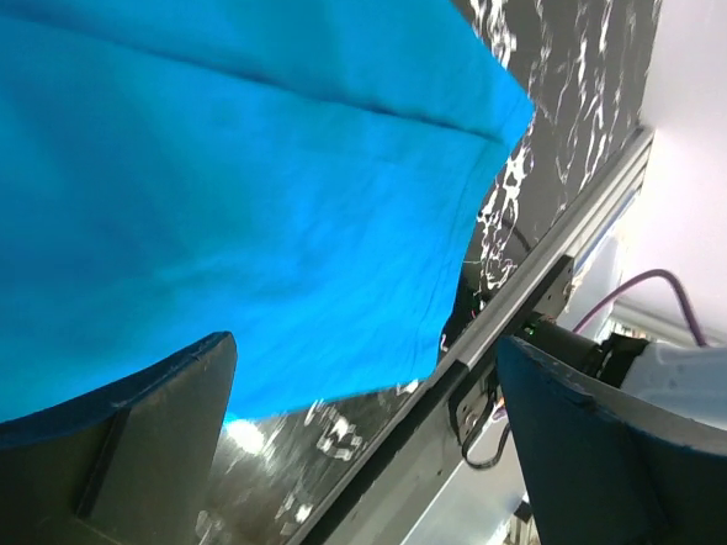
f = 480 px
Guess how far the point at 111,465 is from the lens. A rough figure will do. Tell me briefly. Roughly 8 cm from the viewpoint.
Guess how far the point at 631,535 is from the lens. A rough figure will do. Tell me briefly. Roughly 7 cm from the viewpoint.
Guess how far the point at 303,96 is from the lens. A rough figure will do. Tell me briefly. Roughly 17 cm from the viewpoint.
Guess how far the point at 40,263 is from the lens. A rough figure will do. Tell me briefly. Roughly 12 cm from the viewpoint.
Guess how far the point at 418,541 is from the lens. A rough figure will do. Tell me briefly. Roughly 45 cm from the viewpoint.
